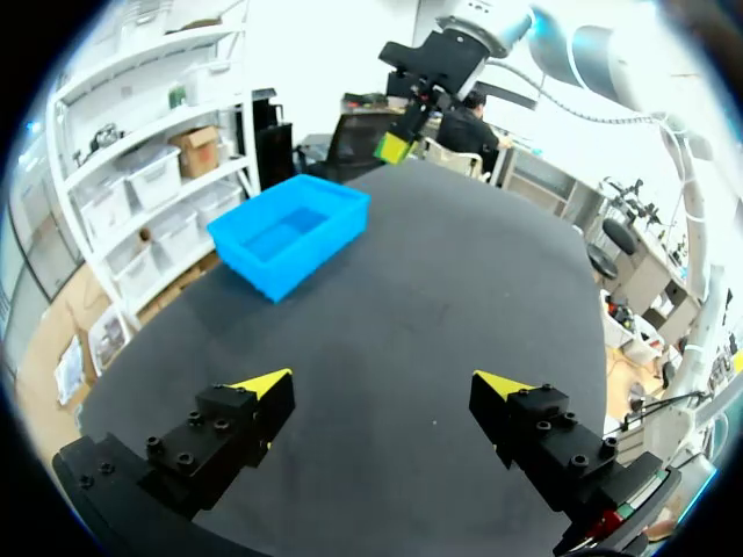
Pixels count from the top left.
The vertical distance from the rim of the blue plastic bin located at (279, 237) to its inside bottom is 7 cm.
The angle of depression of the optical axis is 45 degrees.
